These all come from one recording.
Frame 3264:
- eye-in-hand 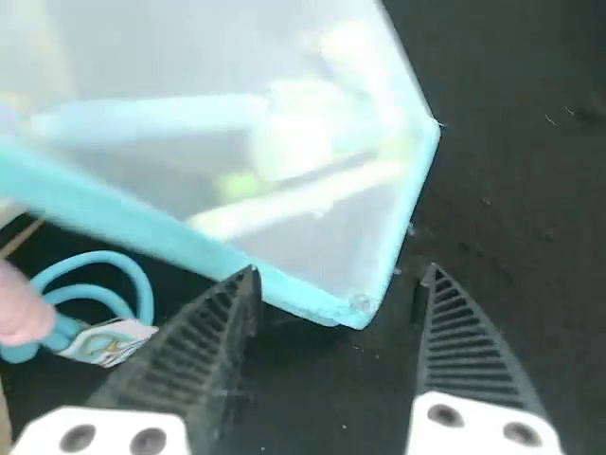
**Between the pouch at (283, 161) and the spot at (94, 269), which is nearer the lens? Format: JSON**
{"result": "spot at (94, 269)"}

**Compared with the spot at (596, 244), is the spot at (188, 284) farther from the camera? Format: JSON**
{"result": false}

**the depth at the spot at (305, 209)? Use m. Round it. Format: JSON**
{"result_m": 0.24}

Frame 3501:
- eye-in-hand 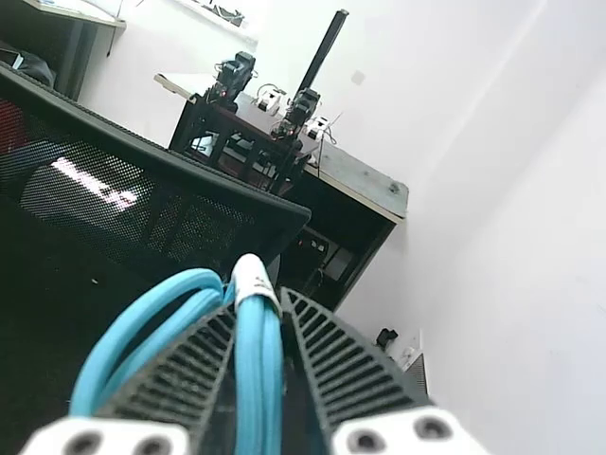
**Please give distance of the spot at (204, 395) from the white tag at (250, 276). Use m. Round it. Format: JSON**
{"result_m": 0.04}

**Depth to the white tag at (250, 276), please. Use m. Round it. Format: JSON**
{"result_m": 0.12}

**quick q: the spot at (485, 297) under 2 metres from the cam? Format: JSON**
{"result": true}

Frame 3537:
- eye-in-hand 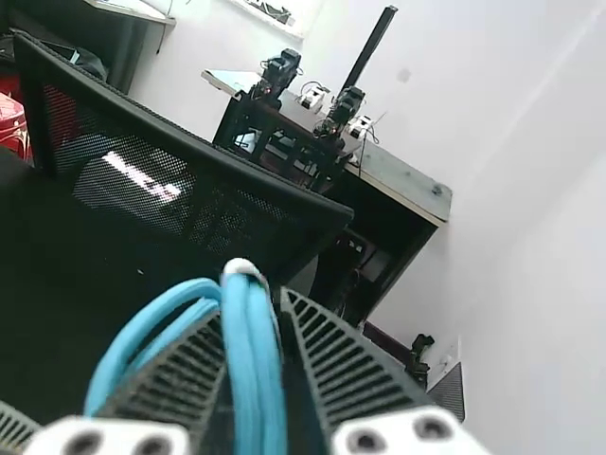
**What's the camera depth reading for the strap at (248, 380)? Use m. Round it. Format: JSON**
{"result_m": 0.10}

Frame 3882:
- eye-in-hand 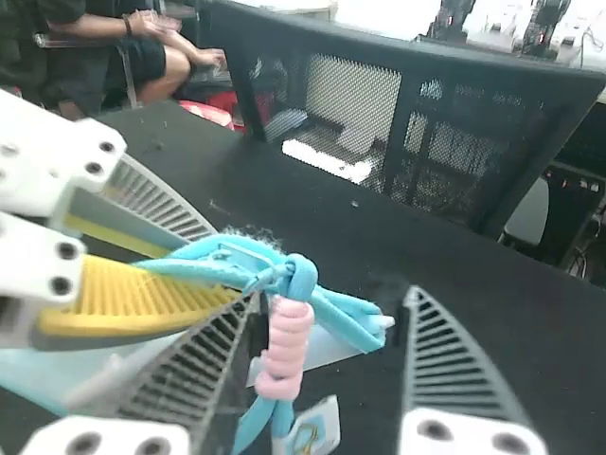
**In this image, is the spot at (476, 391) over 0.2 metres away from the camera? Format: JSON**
{"result": false}

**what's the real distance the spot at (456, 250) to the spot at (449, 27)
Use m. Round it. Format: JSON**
{"result_m": 0.99}

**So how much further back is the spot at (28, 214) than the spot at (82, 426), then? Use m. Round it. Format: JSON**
{"result_m": 0.05}

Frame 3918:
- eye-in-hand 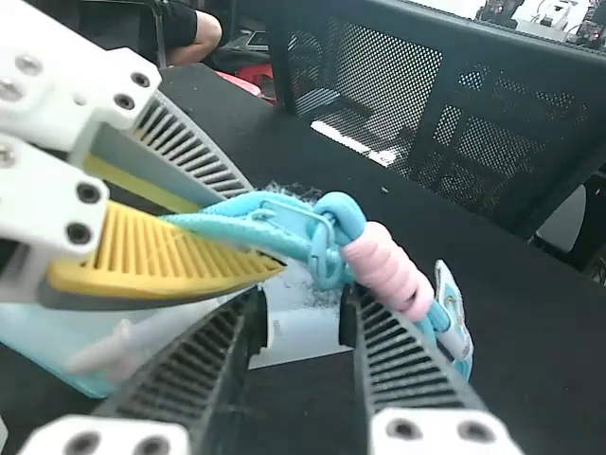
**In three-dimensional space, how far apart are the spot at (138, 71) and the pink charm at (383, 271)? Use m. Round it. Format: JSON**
{"result_m": 0.11}

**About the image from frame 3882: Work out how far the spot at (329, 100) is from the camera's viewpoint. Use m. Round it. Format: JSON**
{"result_m": 0.58}

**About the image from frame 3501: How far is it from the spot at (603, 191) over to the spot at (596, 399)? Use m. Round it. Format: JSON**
{"result_m": 0.57}

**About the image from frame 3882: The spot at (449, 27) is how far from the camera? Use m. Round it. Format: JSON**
{"result_m": 1.22}

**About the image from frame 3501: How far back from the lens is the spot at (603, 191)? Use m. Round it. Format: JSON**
{"result_m": 1.12}

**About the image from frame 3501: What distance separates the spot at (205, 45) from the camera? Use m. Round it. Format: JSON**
{"result_m": 2.16}

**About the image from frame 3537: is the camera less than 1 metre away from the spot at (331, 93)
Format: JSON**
{"result": false}

